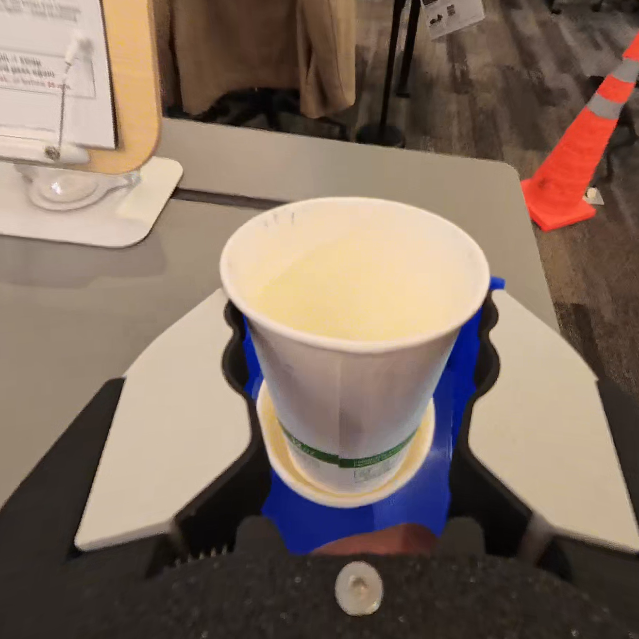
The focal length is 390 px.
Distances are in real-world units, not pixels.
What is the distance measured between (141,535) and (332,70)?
1427 millimetres

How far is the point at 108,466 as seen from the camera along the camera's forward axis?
2.88 inches

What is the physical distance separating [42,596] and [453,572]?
0.054 meters

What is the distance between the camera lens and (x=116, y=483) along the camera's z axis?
70mm

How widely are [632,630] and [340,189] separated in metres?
0.534

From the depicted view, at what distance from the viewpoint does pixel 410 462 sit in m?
0.169

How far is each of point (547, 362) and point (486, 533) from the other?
1.64 inches

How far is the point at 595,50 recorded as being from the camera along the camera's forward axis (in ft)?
8.632

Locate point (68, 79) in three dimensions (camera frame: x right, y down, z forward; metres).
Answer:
(-0.193, -0.190, 0.335)

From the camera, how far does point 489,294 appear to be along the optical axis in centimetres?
11.3

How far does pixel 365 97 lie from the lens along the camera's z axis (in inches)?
83.52

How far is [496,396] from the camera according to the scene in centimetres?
7.9

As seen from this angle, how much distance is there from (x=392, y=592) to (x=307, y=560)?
0.038ft

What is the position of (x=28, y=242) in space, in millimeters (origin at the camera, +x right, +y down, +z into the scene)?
(-312, -85, 472)

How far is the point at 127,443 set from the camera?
0.253 feet

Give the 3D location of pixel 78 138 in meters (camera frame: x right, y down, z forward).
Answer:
(-0.195, -0.151, 0.351)

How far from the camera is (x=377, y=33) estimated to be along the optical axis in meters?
2.636
